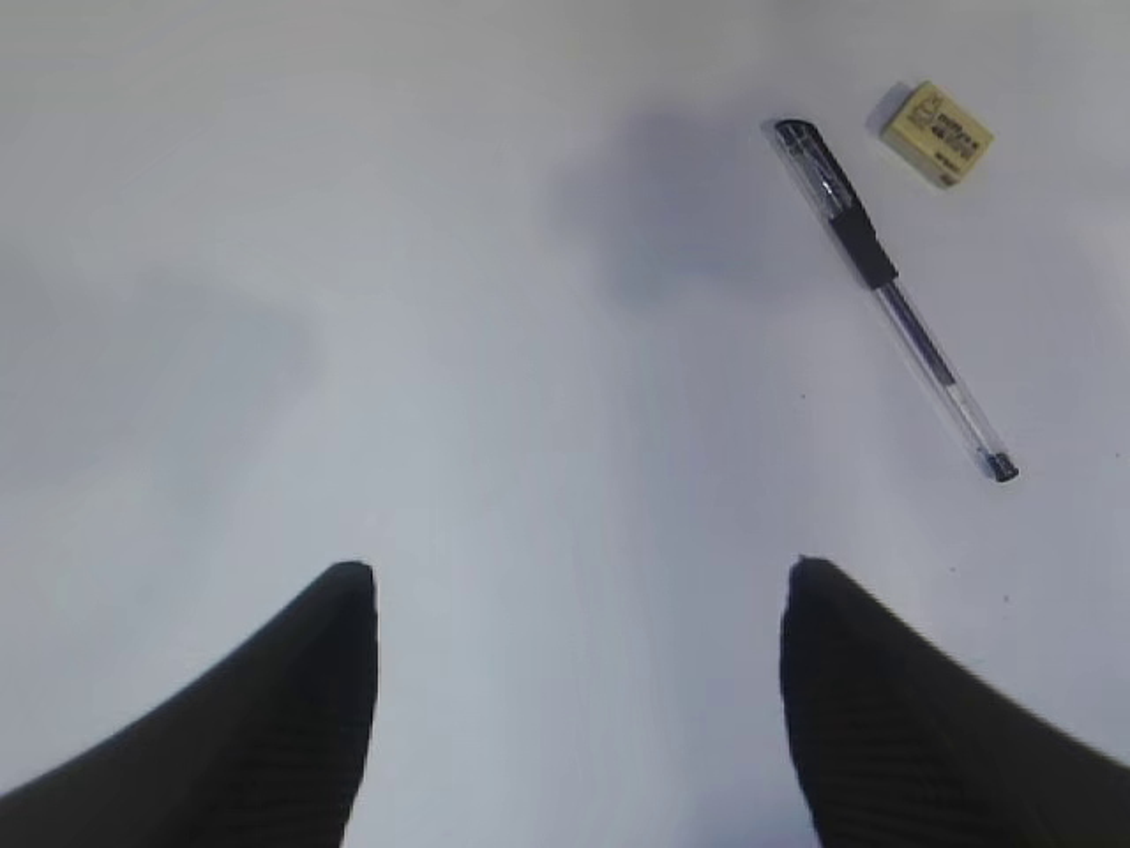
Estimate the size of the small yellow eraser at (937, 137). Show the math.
Real size ≈ 3.2 cm
Opposite edges: (902, 107), (972, 167)
Size in the image = √((972 - 902)² + (167 - 107)²) = 92 px
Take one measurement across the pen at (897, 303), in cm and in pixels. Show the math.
Real size ≈ 15.0 cm
Opposite edges: (788, 120), (1004, 481)
Size in the image = √((1004 - 788)² + (481 - 120)²) = 421 px
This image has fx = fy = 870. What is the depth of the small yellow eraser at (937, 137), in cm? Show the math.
Distance = focal length × real size / size in the image = 870 × 3.2 / 92 = 30.3 cm
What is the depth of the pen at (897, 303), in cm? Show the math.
Distance = focal length × real size / size in the image = 870 × 15.0 / 421 = 31.0 cm
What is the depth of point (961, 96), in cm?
31.9
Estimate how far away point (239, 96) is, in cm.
29.8
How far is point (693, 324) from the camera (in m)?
0.309
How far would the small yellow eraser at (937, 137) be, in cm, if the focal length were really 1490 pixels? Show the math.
Distance = focal length × real size / size in the image = 1490 × 3.2 / 92 = 51.8 cm
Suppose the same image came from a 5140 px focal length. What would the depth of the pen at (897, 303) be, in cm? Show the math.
Distance = focal length × real size / size in the image = 5140 × 15.0 / 421 = 183.1 cm
